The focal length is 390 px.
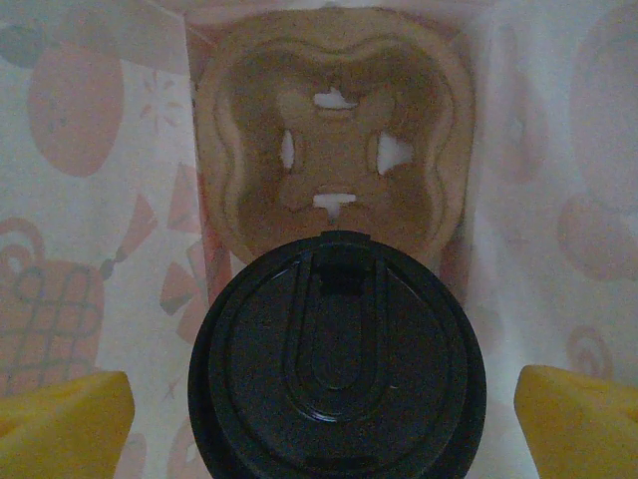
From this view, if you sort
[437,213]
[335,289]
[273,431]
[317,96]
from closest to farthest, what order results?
[273,431] < [335,289] < [437,213] < [317,96]

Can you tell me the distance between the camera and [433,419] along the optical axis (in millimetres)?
99

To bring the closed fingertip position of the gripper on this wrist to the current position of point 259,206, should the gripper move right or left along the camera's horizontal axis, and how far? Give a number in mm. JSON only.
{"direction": "left", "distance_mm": 30}

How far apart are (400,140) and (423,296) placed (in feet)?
0.340

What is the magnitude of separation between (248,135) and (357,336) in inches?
3.92

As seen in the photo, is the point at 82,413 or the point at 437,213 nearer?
the point at 82,413

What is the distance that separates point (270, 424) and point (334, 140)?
5.49 inches

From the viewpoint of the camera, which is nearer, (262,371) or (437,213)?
(262,371)

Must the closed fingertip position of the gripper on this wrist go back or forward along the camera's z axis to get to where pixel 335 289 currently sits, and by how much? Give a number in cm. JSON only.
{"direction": "forward", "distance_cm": 2.4}

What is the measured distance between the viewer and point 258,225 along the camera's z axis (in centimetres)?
18.2

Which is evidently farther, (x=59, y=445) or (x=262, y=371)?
(x=262, y=371)

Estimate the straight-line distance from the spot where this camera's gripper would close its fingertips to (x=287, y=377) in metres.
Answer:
0.012

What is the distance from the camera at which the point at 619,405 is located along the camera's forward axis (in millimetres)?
69

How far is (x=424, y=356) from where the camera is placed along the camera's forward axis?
4.22 inches

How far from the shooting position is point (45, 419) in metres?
0.068

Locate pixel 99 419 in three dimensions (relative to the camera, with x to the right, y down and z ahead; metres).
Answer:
(-0.047, 0.038, 0.082)

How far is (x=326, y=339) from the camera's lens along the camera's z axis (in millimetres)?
109

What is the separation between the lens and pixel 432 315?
0.374ft

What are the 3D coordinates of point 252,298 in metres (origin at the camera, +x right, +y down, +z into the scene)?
(-0.020, 0.017, 0.115)

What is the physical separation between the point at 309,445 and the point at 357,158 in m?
0.140

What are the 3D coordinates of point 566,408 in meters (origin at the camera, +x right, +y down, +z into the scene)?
(0.049, 0.033, 0.076)

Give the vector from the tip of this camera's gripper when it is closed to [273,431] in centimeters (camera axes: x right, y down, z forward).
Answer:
(-1.3, 1.2, 0.3)

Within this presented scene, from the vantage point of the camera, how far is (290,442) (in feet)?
0.312

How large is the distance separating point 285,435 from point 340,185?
0.436 ft

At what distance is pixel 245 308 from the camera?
11.3 centimetres

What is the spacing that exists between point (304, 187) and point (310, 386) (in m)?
0.121

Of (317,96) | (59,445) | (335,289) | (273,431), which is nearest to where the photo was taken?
(59,445)
